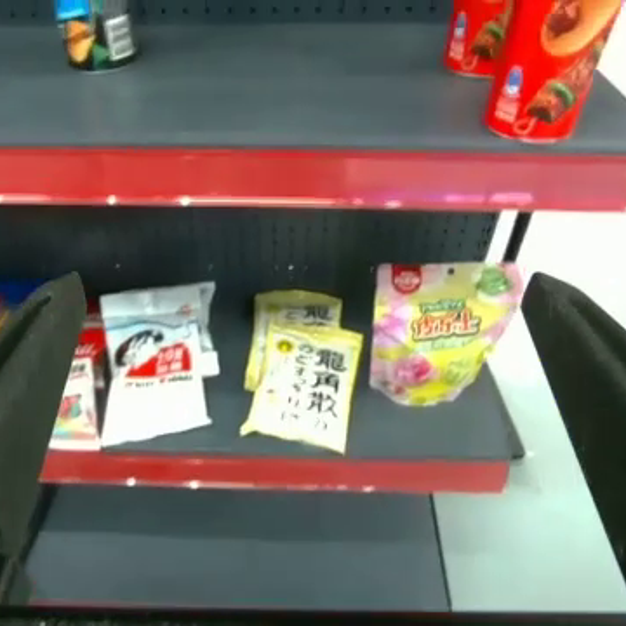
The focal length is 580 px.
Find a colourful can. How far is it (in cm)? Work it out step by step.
Position in the image: (82, 25)
Edge pixels: (63, 35), (133, 35)
Apparent size = 133 - 63 = 70 px
Real size ≈ 6.0 cm
Distance from the camera = focal length · real size / apparent size = 580 · 6.0 / 70 = 49.7 cm
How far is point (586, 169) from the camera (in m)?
0.405
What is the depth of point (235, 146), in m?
0.405
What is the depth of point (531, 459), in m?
1.205
